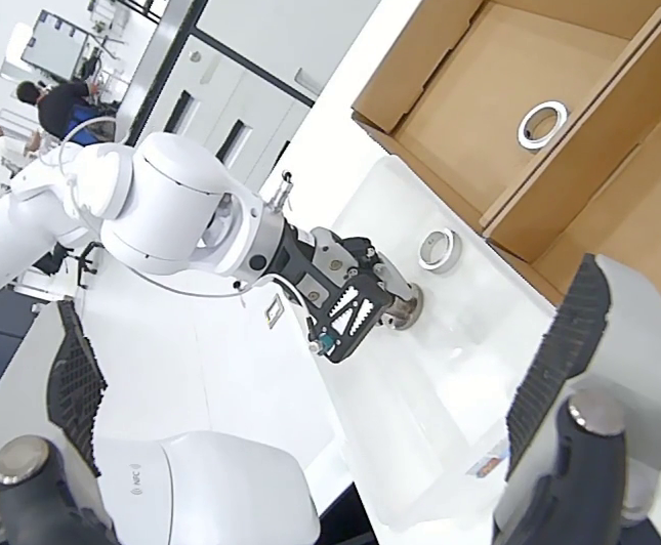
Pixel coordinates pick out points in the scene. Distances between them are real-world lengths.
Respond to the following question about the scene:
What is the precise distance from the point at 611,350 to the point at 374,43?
810 millimetres

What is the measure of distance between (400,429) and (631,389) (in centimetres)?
45.0

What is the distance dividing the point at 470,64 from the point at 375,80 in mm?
120

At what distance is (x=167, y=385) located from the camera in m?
2.94

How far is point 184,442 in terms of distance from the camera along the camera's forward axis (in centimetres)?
60.8

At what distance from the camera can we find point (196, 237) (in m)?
0.41

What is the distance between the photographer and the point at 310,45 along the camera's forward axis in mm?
1083

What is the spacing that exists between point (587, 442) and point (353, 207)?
624 mm

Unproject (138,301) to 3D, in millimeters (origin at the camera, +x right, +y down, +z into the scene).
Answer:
(-1561, 243, 3886)

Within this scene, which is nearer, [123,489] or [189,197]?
[189,197]

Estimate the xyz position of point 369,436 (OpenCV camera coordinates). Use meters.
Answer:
(0.035, 0.181, 0.532)

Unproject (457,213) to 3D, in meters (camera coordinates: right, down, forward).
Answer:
(0.107, -0.051, 0.438)

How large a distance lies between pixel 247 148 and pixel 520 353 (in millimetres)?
884

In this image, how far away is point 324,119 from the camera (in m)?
0.85

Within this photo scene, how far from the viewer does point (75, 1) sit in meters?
5.13

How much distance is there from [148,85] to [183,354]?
6.901 ft

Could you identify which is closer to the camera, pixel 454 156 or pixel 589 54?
pixel 589 54

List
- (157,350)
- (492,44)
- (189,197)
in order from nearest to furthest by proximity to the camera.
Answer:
1. (189,197)
2. (492,44)
3. (157,350)

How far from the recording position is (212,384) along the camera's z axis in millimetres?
2444

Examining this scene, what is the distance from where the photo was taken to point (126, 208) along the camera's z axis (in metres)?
0.39

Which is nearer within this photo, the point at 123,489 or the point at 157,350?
the point at 123,489

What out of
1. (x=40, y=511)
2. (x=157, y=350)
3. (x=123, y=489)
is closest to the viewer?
(x=40, y=511)

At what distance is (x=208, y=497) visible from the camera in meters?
0.54
